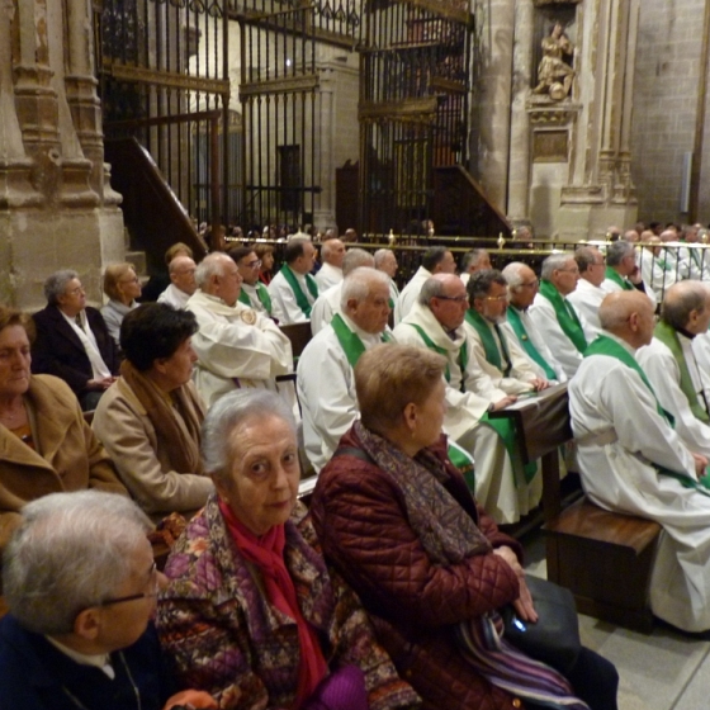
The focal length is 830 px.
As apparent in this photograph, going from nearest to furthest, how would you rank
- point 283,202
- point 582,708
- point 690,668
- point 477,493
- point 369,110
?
point 582,708 < point 690,668 < point 477,493 < point 369,110 < point 283,202

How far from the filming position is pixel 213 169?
701 cm

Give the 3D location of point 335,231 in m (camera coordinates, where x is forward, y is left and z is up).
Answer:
(9.98, 0.24, 1.49)

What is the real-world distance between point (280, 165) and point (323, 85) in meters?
1.72

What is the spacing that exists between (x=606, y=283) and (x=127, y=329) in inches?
223

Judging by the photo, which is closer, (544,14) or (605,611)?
(605,611)

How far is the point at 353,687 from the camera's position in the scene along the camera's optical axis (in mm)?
1899

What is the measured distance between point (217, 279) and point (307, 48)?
41.5 feet

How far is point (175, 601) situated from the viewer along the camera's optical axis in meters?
1.74

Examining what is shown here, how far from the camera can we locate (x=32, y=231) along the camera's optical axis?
5.68 meters

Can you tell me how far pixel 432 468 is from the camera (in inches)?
94.5

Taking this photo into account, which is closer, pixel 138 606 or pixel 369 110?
pixel 138 606

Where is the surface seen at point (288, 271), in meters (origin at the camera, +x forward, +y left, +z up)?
(7.64, 0.62, 0.77)

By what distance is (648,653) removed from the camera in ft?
10.7

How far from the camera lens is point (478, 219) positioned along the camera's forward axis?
12023mm

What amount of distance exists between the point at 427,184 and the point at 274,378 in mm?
7764

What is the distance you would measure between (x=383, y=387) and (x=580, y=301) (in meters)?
5.17

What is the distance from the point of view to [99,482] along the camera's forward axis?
8.68 ft

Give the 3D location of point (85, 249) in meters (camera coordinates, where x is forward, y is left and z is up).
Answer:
(6.04, 1.97, 0.78)

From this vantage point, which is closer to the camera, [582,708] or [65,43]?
[582,708]

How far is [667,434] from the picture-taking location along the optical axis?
3.45m

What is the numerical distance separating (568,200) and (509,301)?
7.74 metres

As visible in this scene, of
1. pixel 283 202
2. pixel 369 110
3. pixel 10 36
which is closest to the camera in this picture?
pixel 10 36
